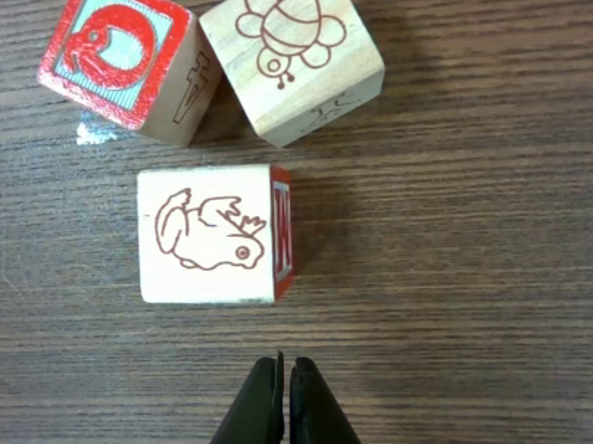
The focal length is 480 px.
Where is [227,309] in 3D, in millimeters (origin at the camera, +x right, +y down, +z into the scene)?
(-19, 24, 135)

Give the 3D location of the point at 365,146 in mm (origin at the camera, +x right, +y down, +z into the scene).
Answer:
(18, -20, 127)

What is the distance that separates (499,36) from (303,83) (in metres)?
0.059

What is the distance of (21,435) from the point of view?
0.146 metres

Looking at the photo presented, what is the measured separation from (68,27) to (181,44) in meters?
0.027

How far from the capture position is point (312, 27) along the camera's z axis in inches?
3.84

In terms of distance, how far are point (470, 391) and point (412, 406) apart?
0.015 meters

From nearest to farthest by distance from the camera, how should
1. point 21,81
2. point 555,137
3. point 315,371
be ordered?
1. point 315,371
2. point 555,137
3. point 21,81

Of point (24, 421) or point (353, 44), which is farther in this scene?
point (24, 421)

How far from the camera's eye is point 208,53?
0.378 feet

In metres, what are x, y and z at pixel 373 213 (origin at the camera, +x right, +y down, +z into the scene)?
(0.020, -0.002, 0.128)

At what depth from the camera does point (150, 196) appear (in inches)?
4.09

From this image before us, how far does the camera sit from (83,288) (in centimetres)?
14.1

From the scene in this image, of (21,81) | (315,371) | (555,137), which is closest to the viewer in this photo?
(315,371)

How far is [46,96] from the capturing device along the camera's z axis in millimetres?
140

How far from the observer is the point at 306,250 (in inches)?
5.14

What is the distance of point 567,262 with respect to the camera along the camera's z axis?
12.2 cm

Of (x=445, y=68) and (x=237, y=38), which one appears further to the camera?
(x=445, y=68)

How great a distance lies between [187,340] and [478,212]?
87 millimetres

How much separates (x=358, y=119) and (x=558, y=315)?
0.234 feet

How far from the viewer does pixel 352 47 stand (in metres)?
0.097

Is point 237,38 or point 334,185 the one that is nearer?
point 237,38

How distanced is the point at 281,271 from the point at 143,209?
3.4 centimetres
